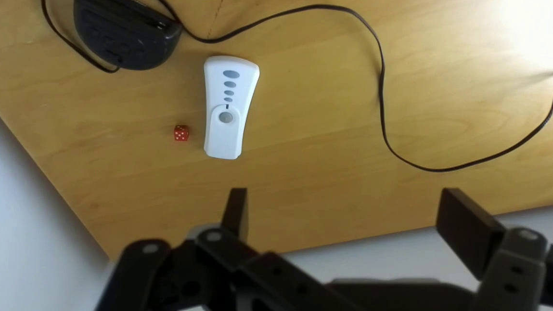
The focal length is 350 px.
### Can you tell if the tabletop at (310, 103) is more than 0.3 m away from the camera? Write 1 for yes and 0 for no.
1

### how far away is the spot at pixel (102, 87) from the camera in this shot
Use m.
It's 0.423 m away.

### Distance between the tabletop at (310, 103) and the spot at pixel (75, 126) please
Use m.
Roughly 0.300 m in a straight line.

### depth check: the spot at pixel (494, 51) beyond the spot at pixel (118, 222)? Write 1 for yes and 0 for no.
0

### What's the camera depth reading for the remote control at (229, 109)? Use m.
0.410 m, roughly.

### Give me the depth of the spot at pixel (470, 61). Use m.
It's about 0.419 m away.

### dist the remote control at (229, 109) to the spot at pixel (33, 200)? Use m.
My estimate is 0.362 m.

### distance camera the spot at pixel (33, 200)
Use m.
Close to 0.537 m.

